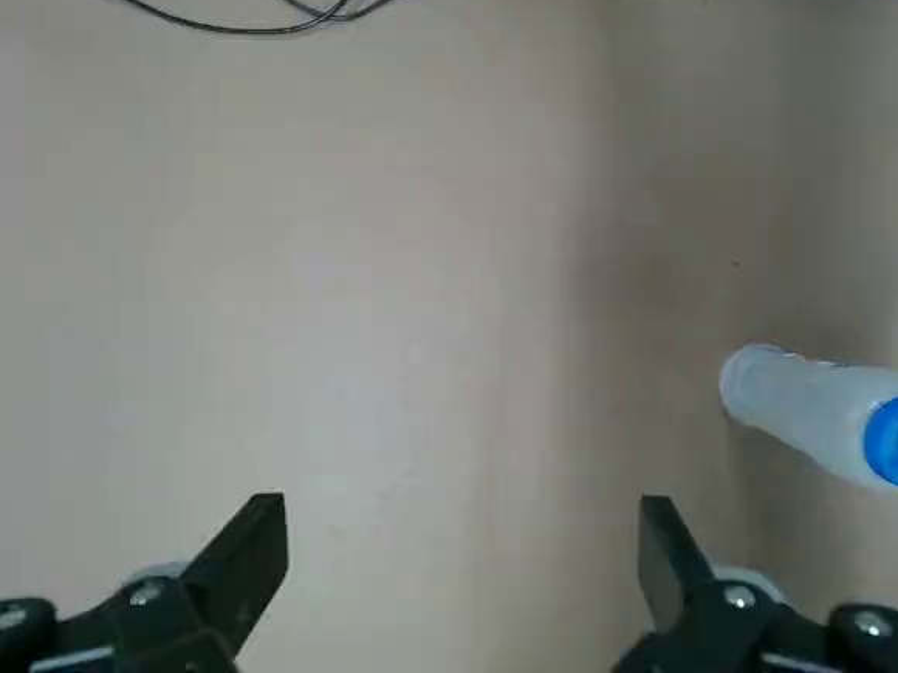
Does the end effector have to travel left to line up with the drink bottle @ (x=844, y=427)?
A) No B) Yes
A)
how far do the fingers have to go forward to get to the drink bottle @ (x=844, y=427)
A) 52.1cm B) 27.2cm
B)
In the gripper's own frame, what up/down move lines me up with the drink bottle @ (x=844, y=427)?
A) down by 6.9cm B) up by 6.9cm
A)
